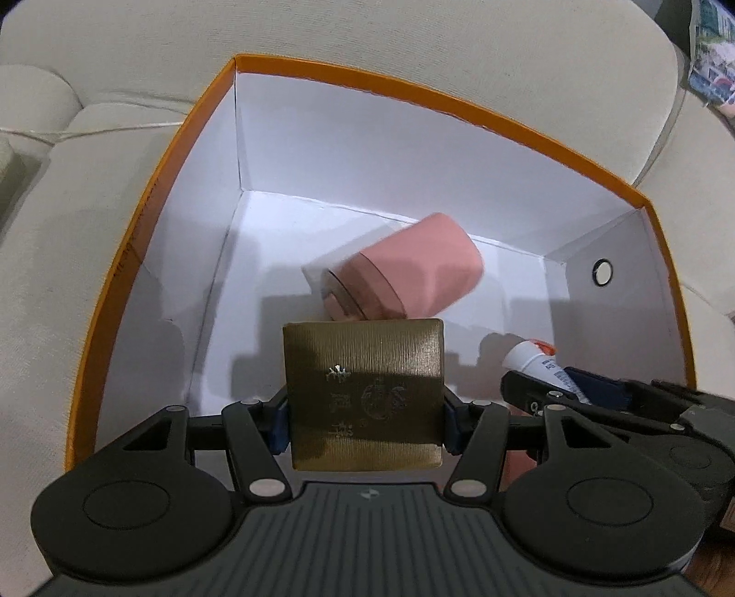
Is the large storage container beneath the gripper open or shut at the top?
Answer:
The storage container is open at the top.
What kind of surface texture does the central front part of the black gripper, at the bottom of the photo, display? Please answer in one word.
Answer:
Ridged
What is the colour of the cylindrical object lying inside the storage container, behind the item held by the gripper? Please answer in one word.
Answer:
Pink
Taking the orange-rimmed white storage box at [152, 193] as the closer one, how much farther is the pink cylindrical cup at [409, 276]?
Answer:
Around 3.9 inches.
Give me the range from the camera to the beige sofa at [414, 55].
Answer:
Around 11.0 inches.
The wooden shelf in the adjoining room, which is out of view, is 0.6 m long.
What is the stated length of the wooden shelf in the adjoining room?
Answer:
0.6 m
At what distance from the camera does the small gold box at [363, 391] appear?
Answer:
Around 5.0 inches.
